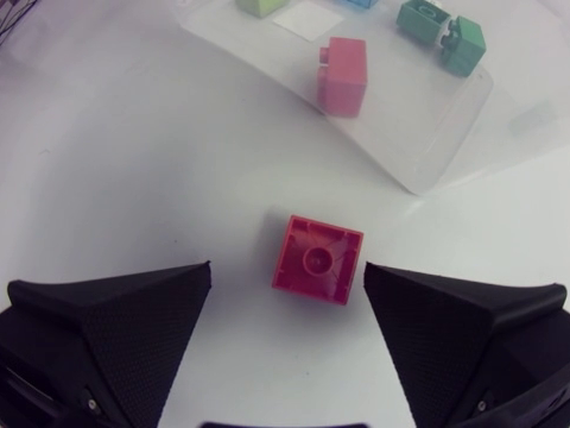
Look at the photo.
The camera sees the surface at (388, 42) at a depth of fifteen centimetres.
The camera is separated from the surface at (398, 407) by eleven centimetres.
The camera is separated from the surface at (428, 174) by fourteen centimetres.
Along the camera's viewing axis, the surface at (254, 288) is thirteen centimetres out.
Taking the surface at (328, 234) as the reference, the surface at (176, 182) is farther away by three centimetres.
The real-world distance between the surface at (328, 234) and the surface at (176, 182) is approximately nine centimetres.
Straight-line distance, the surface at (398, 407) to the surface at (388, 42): twenty-three centimetres.
